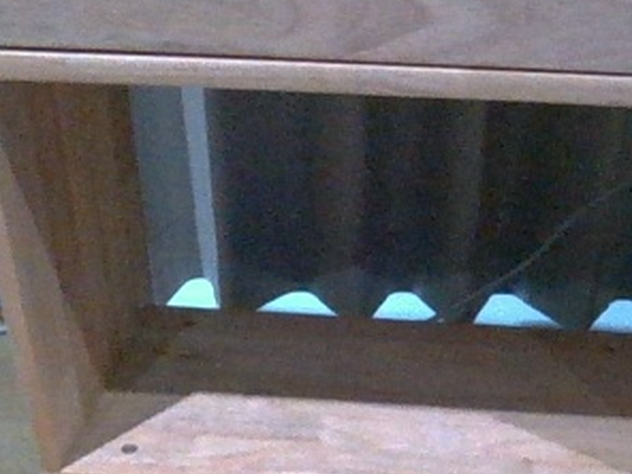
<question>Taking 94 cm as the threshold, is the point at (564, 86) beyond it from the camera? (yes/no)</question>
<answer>No</answer>
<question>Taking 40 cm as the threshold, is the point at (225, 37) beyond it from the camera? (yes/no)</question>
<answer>Yes</answer>
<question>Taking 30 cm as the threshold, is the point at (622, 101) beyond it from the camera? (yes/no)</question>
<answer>Yes</answer>
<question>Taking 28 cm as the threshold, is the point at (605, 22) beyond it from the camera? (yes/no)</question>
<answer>Yes</answer>
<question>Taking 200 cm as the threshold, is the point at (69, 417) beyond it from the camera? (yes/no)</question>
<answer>No</answer>
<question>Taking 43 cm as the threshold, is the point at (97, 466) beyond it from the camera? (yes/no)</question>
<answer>Yes</answer>
